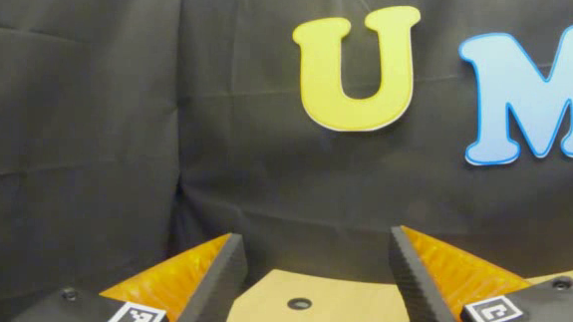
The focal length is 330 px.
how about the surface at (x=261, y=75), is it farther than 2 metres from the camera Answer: No.
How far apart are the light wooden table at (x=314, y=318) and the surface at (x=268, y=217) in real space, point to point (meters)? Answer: 0.411 metres.
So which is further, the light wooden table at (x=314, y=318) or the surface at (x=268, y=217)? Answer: The surface at (x=268, y=217).
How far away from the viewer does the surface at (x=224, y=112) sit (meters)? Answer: 1.089 metres.
